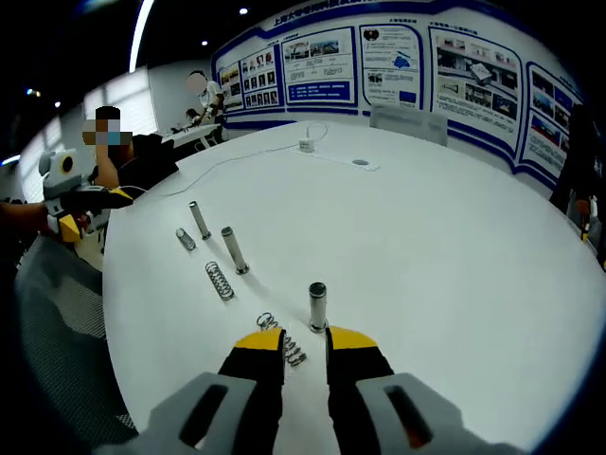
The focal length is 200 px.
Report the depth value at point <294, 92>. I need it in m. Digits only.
2.32

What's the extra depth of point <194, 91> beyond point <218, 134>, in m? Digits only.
0.66

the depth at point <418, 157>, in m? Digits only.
0.51

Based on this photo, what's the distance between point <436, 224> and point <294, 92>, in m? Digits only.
2.90

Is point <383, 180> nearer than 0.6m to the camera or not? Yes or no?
yes

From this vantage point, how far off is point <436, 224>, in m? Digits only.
0.26

